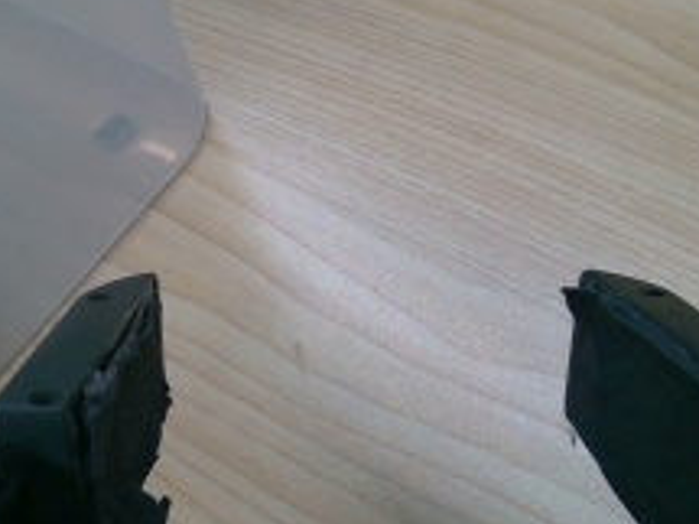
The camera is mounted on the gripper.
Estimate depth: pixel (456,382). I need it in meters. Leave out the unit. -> 0.159
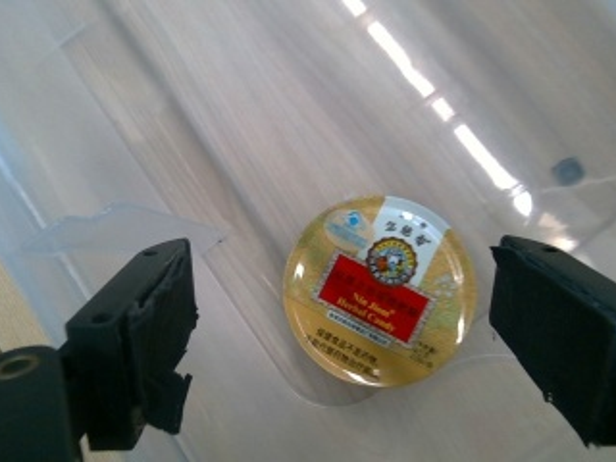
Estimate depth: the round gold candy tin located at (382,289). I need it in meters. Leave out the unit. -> 0.150
